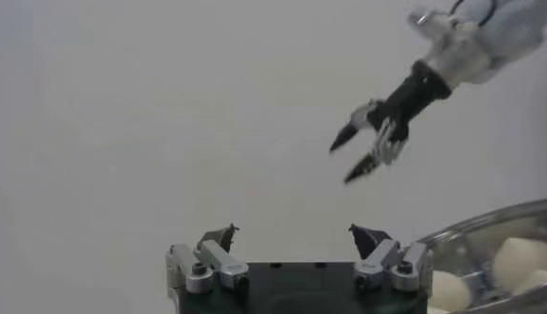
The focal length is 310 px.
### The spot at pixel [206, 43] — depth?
72.9 cm.

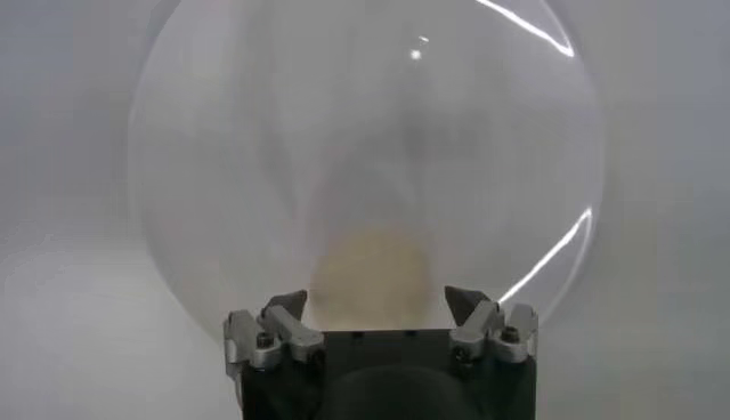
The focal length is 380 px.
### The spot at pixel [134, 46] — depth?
26.7 cm.

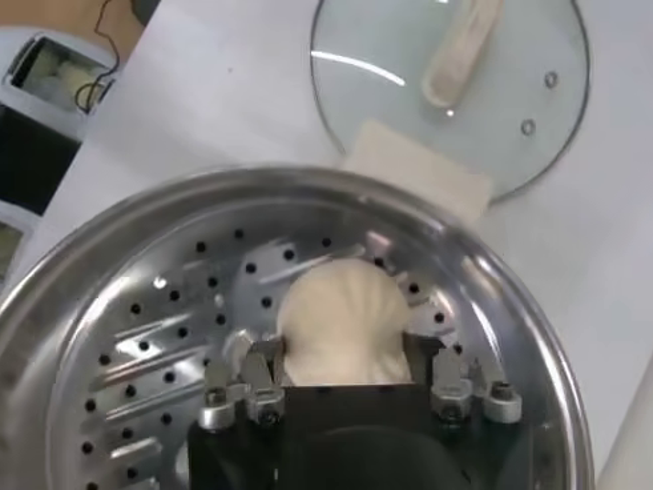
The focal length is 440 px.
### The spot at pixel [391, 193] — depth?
21.2 cm.

